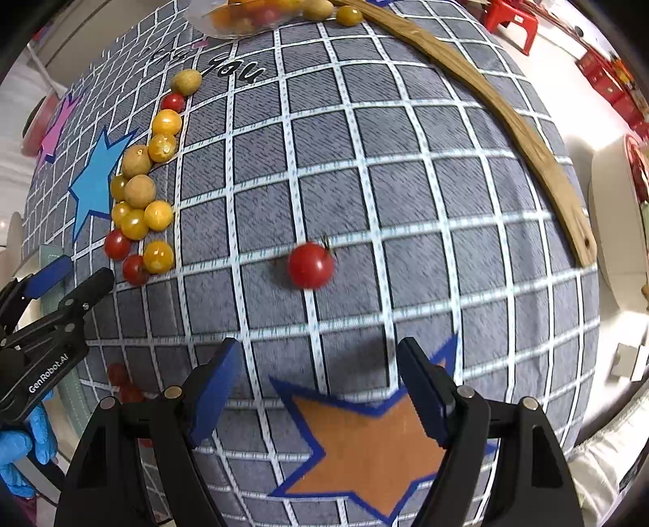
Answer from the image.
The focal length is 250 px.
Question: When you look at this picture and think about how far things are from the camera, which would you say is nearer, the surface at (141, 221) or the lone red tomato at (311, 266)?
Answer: The lone red tomato at (311, 266) is closest.

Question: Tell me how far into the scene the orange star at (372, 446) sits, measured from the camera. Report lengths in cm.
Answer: That's 12.8 cm.

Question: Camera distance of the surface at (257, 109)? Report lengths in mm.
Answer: Close to 145 mm.

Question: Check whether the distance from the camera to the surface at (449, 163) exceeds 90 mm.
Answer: yes

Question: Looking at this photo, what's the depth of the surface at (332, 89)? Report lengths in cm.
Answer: 13.8 cm.

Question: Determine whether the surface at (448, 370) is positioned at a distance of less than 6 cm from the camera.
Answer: no

